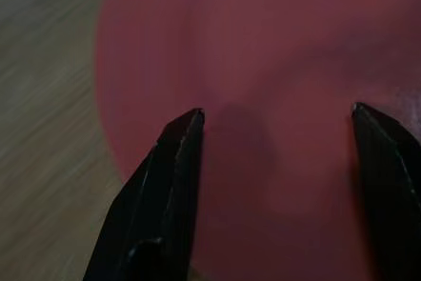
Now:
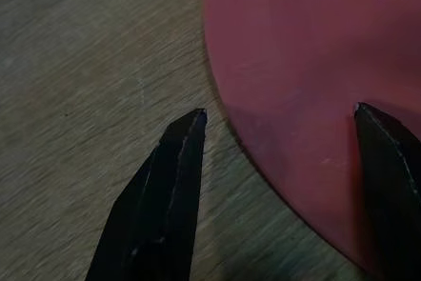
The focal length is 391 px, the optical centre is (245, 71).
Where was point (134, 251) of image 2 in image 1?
on the gripper
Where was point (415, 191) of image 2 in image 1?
on the gripper
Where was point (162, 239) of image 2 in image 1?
on the gripper
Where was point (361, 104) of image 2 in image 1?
on the gripper
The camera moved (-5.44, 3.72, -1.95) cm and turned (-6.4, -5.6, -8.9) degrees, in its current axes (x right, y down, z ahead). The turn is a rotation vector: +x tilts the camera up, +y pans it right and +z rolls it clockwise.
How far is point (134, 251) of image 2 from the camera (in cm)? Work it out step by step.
Same point in image 1: it moves with the camera, so can't triangulate
Estimated depth: about 6.5 cm
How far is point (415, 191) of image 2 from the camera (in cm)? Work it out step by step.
Same point in image 1: it moves with the camera, so can't triangulate
Estimated depth: about 7.3 cm
